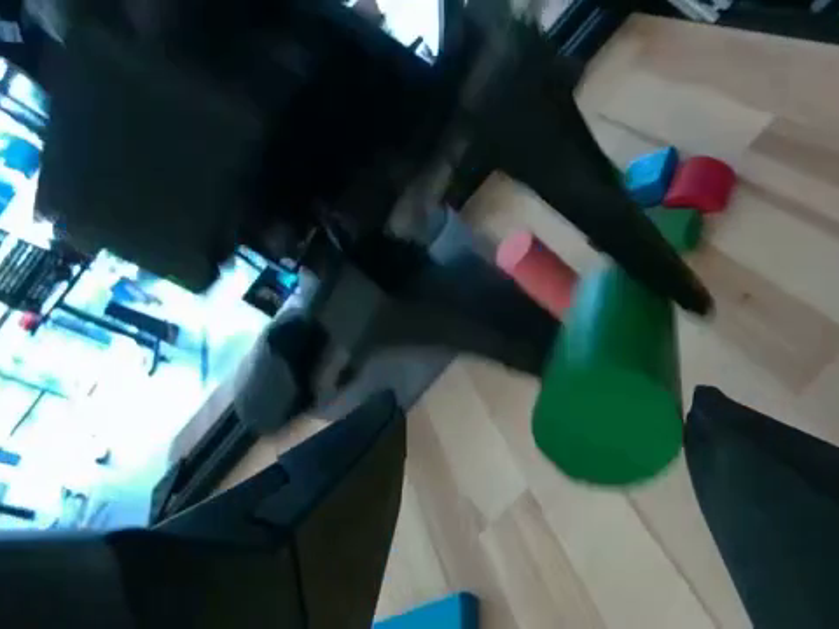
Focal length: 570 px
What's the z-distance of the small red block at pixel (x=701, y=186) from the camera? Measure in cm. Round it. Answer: 34
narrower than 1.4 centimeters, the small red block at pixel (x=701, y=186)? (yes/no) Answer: No.
